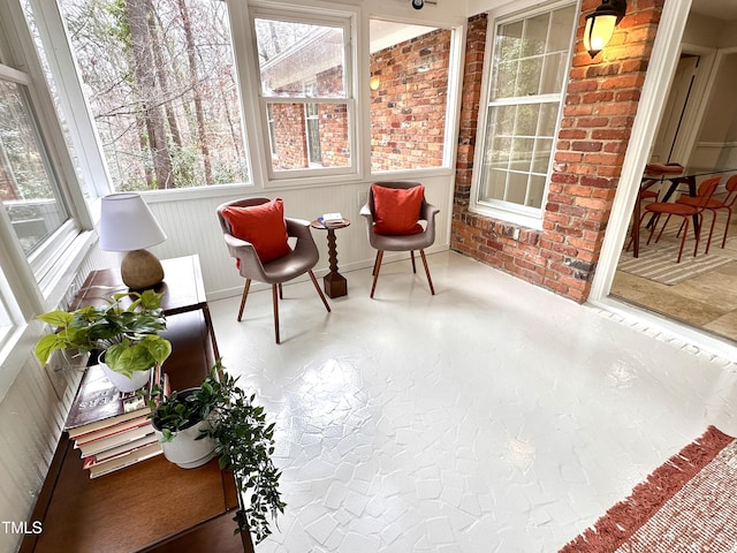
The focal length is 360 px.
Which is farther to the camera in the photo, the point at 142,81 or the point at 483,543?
the point at 142,81

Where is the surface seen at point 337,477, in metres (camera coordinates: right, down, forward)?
(-0.12, 0.79, 1.41)

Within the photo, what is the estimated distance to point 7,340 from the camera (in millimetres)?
884

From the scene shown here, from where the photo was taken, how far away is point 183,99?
94.1 inches

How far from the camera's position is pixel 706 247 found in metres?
3.69

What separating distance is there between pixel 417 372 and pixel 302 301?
1180 mm

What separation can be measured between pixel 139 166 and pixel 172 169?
7.5 inches

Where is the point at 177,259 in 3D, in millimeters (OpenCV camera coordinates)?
(-1051, -92, 1977)

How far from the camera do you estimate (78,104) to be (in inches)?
82.7

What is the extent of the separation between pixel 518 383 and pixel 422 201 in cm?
160

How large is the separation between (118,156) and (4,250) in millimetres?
1688

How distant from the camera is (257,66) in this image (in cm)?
247

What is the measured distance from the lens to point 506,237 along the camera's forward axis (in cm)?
314

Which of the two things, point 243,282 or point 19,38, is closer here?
point 19,38

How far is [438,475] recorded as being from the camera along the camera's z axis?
1.40 metres

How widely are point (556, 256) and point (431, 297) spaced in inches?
39.6

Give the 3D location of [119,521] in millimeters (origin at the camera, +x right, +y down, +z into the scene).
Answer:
(-534, 525, 769)

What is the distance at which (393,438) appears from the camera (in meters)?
1.57

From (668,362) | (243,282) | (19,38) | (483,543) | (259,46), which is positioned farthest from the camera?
(243,282)

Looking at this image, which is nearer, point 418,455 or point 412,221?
point 418,455

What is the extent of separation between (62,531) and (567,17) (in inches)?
140

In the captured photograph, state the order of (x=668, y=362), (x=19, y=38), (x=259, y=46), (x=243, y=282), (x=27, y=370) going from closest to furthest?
1. (x=27, y=370)
2. (x=19, y=38)
3. (x=668, y=362)
4. (x=259, y=46)
5. (x=243, y=282)

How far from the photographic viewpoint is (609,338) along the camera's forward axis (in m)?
2.25
